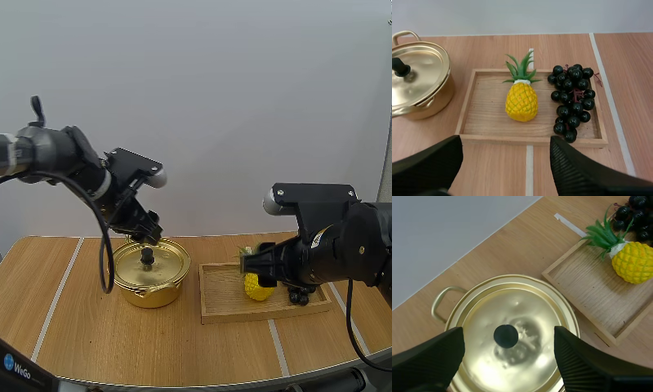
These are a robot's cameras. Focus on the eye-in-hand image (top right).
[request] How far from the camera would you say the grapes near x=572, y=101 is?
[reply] Roughly 0.284 m from the viewpoint.
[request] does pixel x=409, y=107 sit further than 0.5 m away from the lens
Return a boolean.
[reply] false
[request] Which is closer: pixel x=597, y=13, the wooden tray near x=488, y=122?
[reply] The wooden tray near x=488, y=122 is nearer the lens.
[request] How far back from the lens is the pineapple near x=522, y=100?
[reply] I'd say 0.257 m.
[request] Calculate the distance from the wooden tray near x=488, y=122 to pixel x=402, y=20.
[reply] Around 0.379 m.
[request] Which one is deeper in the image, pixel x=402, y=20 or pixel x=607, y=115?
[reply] Pixel x=402, y=20 is the farther one.
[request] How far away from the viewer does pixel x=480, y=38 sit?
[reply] The depth is 0.443 m.
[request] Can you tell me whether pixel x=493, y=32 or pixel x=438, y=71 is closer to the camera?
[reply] Pixel x=438, y=71 is the nearer one.
